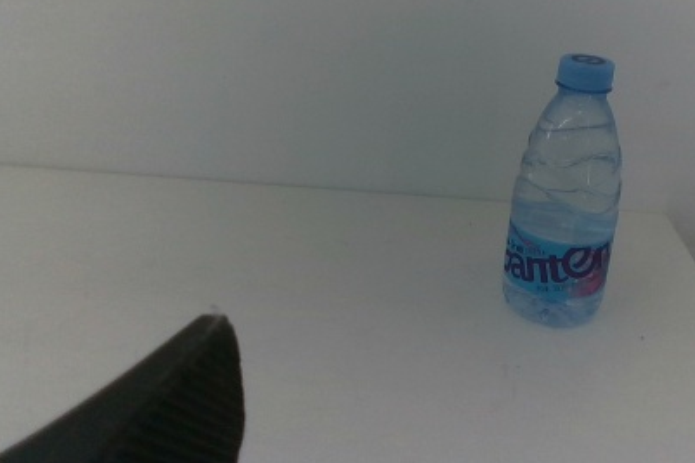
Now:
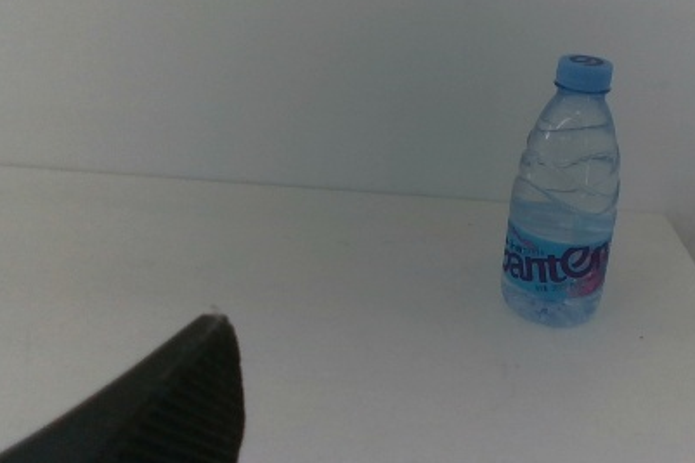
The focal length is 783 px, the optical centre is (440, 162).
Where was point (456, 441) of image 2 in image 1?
[457, 442]
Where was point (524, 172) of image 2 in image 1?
[525, 172]
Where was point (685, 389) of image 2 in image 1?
[686, 390]
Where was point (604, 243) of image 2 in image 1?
[605, 244]
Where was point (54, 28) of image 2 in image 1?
[54, 27]
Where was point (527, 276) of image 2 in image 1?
[528, 276]
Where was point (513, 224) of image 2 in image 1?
[515, 224]
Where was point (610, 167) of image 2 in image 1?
[612, 167]
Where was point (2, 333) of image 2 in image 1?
[1, 333]
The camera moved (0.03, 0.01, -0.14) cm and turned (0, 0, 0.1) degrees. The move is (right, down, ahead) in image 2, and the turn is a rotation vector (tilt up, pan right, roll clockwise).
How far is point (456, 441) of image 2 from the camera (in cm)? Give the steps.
Match in image 1: (457, 442)
Lens distortion: small
With the camera's turn undone = (457, 442) rotated by (0, 0, -0.1) degrees = (457, 442)
Shift in x = 457 - 456 = 1 px, too small to triangulate
Depth by eye ≈ 38.7 cm
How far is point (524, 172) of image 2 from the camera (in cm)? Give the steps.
Match in image 1: (525, 172)
Lens distortion: small
With the camera's turn undone = (525, 172) rotated by (0, 0, -0.1) degrees = (525, 172)
Shift in x = 525 - 524 = 1 px, too small to triangulate
Depth by eye ≈ 45.9 cm
